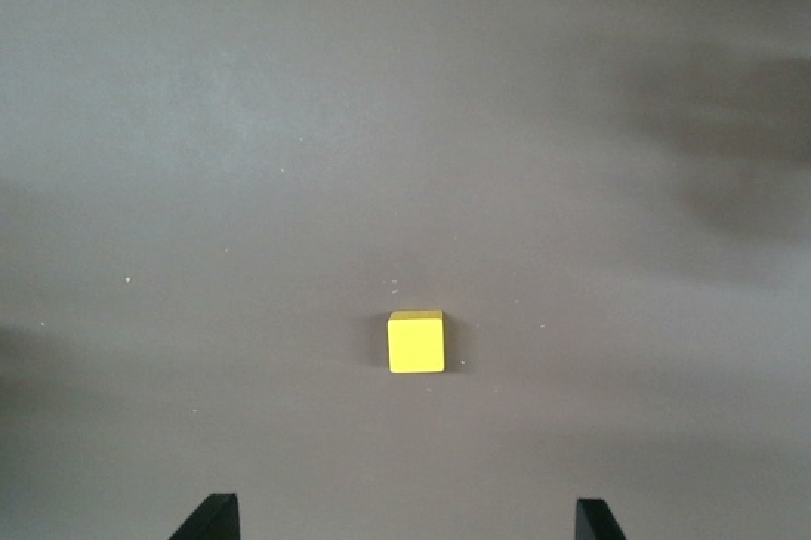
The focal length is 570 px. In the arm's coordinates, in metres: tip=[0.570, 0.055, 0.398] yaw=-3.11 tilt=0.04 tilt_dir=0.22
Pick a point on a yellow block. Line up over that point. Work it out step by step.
Yellow block: at (415, 332)
Going straight down, the gripper lands at: (450, 314)
Gap right in the image ≈ -0.030 m
Gap up in the image ≈ -0.008 m
Image right, in the arm's axes = (cos(yaw), sin(yaw)) = (cos(-3.11), sin(-3.11)) = (-1.000, -0.032)
Image up, in the arm's axes = (-sin(yaw), cos(yaw)) = (0.032, -1.000)
Move = gap right · image right + gap up · image up = -0.030 · (-1.000, -0.032) + (-0.008) · (0.032, -1.000) = (0.030, 0.009) m
Target = tip + move = (0.570, 0.055) + (0.030, 0.009) = (0.600, 0.064) m
Length of the move = √(0.030² + 0.009²) = 0.031 m
Already lined up (within 0.02 m)? 0.031 ≥ 0.02, so no
